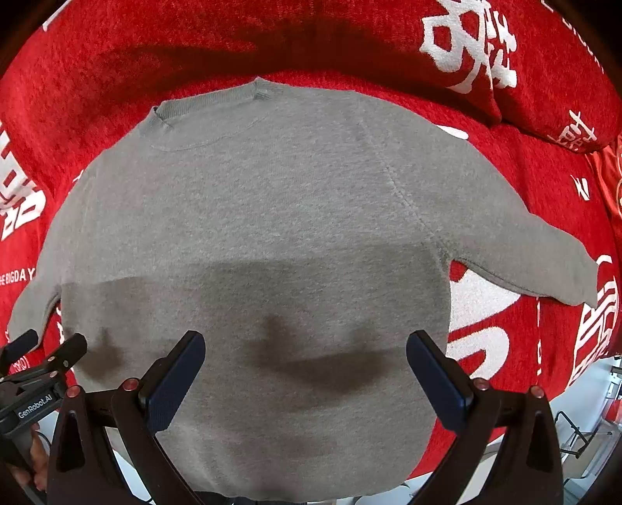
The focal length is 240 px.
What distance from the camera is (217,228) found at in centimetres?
15.7

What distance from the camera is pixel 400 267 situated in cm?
15.8

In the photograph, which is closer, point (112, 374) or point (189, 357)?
point (189, 357)

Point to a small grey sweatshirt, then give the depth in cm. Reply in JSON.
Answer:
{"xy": [253, 218], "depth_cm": 15.8}

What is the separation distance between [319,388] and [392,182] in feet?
0.52

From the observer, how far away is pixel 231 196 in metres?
0.16

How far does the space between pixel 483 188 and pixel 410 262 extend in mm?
119

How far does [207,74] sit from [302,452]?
1.163ft

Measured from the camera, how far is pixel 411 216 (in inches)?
6.54

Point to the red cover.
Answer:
(544, 175)

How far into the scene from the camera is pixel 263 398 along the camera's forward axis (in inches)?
5.45

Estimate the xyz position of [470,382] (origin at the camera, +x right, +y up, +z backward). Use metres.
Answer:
(0.059, -0.044, -0.062)

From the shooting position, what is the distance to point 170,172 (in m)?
0.17

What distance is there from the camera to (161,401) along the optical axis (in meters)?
0.06

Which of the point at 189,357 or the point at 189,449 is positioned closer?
the point at 189,357

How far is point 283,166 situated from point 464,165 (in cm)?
16.8

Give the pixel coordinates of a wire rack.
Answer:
(575, 435)

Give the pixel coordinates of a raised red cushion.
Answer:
(486,58)

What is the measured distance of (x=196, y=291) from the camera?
14.9cm

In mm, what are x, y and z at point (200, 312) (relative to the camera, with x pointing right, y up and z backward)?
(-69, -35, -147)

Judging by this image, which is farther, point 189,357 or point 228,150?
point 228,150
